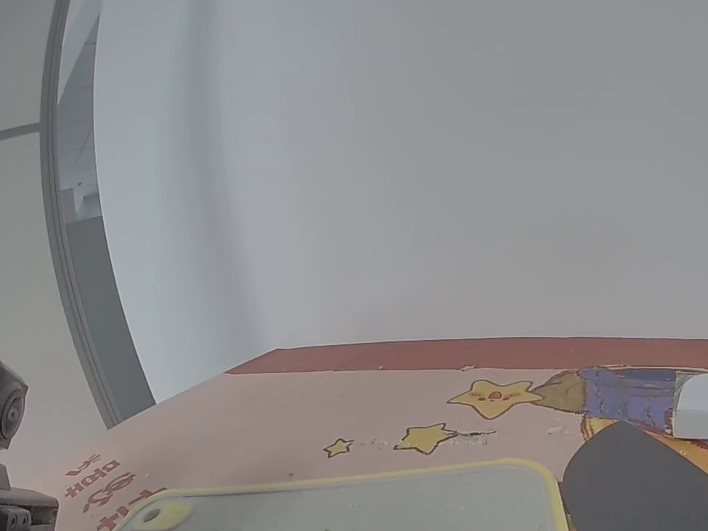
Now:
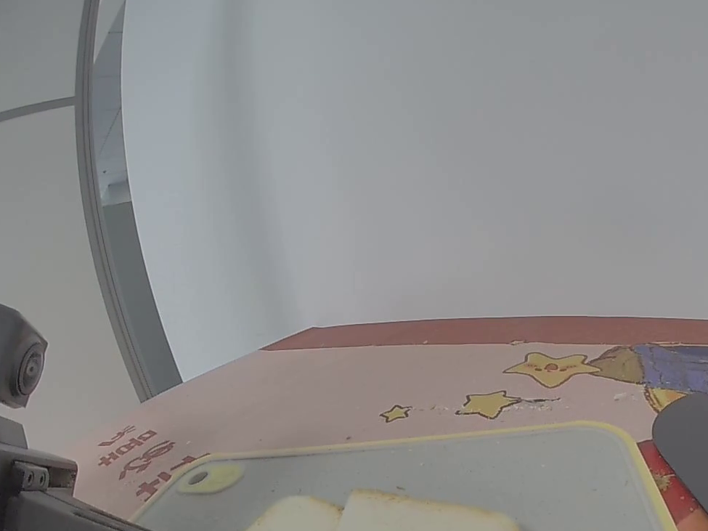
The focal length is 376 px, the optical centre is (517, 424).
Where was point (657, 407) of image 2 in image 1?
[587, 440]
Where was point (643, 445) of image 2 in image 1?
[561, 486]
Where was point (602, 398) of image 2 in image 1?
[537, 430]
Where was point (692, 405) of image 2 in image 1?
[615, 442]
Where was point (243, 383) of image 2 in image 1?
[204, 410]
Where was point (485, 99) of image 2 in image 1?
[438, 121]
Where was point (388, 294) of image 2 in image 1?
[349, 316]
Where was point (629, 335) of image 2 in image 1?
[579, 358]
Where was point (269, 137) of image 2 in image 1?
[233, 159]
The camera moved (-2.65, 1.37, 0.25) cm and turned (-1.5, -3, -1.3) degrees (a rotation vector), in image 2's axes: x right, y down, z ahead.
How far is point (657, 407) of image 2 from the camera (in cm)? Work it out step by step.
Same point in image 1: (587, 440)
Lens distortion: small
Without the rotation = (587, 440) rotated by (1.5, 3, 1.3) degrees = (607, 432)
Parallax in x = 607 - 657 = -50 px
Pixels from centre = 607 - 517 = 90 px
Depth = (focal length · move right - pixels from centre · move ahead) / parallax = (376 · (-2.65) - 90 · 0.25) / (-50) = (-996.4 - 22.5) / (-50) = -1018.9 / (-50) = 20.4 cm
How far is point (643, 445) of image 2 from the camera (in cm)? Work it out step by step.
Same point in image 1: (561, 486)
Lens distortion: small
Without the rotation = (561, 486) rotated by (1.5, 3, 1.3) degrees = (580, 478)
Parallax in x = 580 - 643 = -63 px
Pixels from centre = 580 - 517 = 63 px
Depth = (focal length · move right - pixels from centre · move ahead) / parallax = (376 · (-2.65) - 63 · 0.25) / (-63) = (-996.4 - 15.75) / (-63) = -1012.15 / (-63) = 16.1 cm
